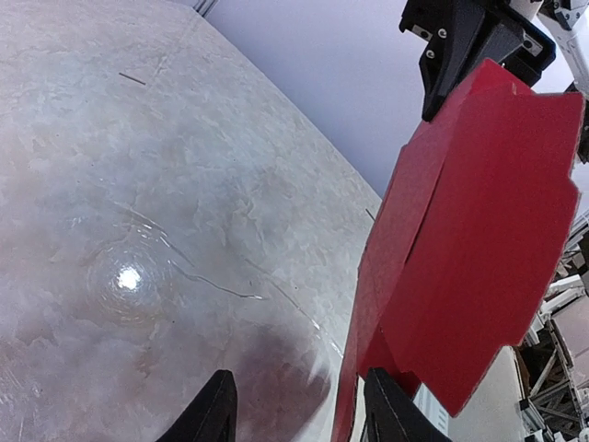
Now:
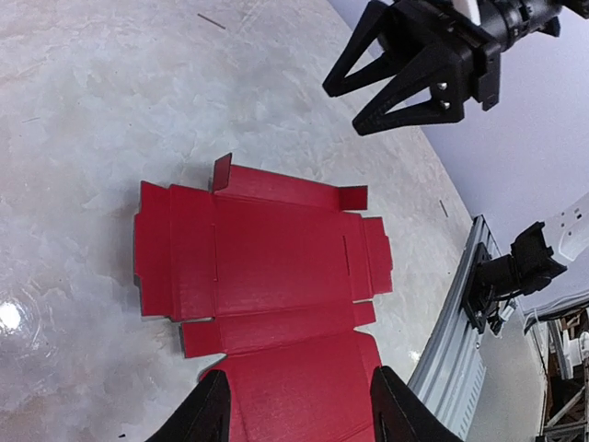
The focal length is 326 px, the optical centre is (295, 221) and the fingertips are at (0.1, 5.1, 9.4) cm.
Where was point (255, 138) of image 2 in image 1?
[188, 181]
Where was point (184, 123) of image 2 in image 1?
[125, 175]
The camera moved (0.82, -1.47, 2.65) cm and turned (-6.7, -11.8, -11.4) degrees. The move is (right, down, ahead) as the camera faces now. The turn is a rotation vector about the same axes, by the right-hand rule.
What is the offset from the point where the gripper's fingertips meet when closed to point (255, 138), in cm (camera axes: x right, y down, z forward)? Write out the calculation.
In image 1: (188, 181)
Lens distortion: too large to triangulate
Estimated depth ≈ 27.1 cm
Right of the camera ≈ -3.4 cm
Down from the camera ≈ -7.1 cm
From the fingertips = (right, down, depth) - fingertips = (-3.4, -7.1, 27.1) - (0.1, 5.1, 9.4) = (-3.5, -12.2, 17.7) cm
Between the fingers? no
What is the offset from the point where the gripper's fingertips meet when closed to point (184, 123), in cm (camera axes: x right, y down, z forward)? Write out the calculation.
In image 1: (125, 175)
Lens distortion: too large to triangulate
Estimated depth ≈ 22.7 cm
Right of the camera ≈ -8.3 cm
Down from the camera ≈ -7.3 cm
From the fingertips = (right, down, depth) - fingertips = (-8.3, -7.3, 22.7) - (0.1, 5.1, 9.4) = (-8.4, -12.4, 13.3) cm
Between the fingers? no
